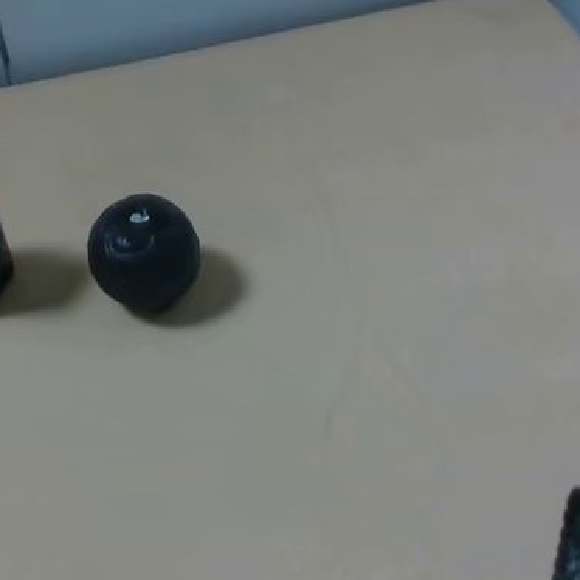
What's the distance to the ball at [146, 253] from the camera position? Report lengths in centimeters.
46.6 centimeters

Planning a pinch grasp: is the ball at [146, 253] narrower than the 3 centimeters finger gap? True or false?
false

